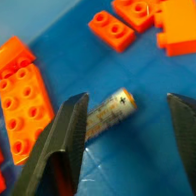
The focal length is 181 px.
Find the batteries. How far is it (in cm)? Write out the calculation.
Location: (108, 111)
Edge pixels: (99, 105), (113, 125)
Apparent size = √((113 − 99)² + (125 − 105)²) = 24 px
True size ≈ 1.4 cm
Distance from the camera = focal length × true size ÷ apparent size = 181 × 1.4 ÷ 24 = 10.6 cm
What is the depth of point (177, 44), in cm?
10.6
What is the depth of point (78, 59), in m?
0.14
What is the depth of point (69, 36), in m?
0.15
